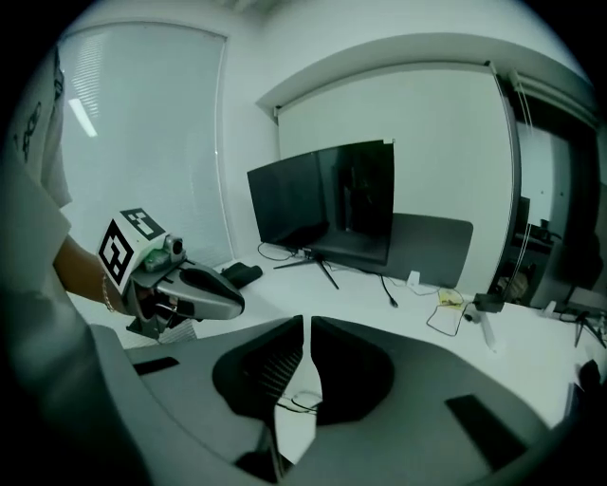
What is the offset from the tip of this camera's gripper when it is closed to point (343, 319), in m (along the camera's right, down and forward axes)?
(0.115, 0.158, 0.269)

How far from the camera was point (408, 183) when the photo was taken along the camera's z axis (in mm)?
548

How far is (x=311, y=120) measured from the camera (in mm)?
717

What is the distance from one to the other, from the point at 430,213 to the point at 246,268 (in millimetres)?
874

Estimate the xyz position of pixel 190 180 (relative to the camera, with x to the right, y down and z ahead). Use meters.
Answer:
(-0.633, -0.353, 0.624)

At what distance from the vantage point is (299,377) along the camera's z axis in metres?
0.234

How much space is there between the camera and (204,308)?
13.4 centimetres

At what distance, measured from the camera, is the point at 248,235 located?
0.935 m

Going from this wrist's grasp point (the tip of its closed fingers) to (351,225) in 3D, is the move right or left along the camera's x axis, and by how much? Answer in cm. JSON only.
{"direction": "right", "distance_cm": 15.8}

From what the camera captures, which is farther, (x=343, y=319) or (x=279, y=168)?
(x=279, y=168)

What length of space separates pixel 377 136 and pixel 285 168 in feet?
1.578

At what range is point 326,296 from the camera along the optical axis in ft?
1.559

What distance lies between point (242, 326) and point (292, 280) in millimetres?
269

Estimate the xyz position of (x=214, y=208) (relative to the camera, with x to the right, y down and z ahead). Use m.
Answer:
(-0.541, -0.220, 0.760)

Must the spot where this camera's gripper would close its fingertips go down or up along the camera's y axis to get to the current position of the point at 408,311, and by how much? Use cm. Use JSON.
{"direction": "down", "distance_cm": 14.8}

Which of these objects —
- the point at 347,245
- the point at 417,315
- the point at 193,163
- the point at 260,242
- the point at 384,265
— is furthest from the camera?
the point at 260,242

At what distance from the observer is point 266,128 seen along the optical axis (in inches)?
33.62

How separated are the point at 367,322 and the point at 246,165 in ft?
3.415

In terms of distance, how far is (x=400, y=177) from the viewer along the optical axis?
56.1 centimetres

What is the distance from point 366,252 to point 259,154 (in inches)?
36.69

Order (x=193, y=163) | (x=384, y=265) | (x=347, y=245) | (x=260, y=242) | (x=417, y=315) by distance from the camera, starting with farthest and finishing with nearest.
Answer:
1. (x=260, y=242)
2. (x=193, y=163)
3. (x=347, y=245)
4. (x=384, y=265)
5. (x=417, y=315)

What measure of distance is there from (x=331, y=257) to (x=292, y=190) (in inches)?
13.96

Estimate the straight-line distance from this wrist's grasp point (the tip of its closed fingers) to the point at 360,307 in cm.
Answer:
38.0

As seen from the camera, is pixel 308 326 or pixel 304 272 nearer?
pixel 308 326

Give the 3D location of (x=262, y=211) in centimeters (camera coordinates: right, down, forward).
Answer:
(-21.8, -17.1, 69.3)

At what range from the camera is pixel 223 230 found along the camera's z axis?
0.823m

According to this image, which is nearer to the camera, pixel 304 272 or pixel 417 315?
pixel 417 315
